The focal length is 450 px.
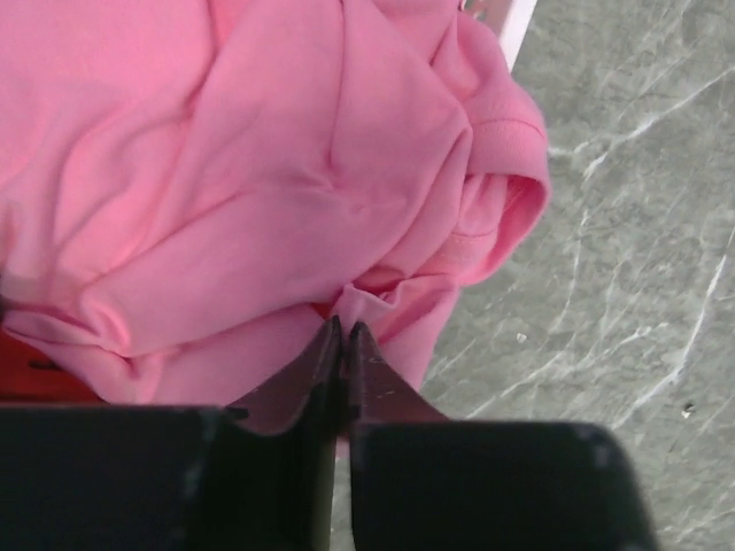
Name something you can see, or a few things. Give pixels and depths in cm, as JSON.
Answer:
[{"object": "crumpled pink t-shirt", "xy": [264, 172], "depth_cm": 16.2}]

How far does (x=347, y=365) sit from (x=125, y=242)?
10.8 cm

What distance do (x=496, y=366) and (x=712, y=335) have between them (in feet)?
0.612

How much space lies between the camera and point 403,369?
6.50 inches

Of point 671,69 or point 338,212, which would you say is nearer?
point 338,212

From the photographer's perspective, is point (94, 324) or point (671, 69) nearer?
point (94, 324)

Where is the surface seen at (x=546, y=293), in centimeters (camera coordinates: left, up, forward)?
(-11.9, -1.0, 29.6)

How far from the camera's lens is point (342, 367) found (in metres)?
0.102

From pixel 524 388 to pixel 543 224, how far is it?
0.113m

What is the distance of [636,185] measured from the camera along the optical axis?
0.295 meters

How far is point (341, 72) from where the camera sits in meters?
0.152

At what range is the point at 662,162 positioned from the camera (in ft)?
0.970

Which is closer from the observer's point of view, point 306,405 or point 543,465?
point 543,465

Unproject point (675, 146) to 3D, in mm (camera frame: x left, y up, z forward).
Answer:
(-206, 88, 296)

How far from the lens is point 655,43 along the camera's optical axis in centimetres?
27.5

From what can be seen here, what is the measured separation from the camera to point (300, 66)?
0.152m

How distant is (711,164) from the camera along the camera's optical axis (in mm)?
306

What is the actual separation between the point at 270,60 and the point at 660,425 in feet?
1.257
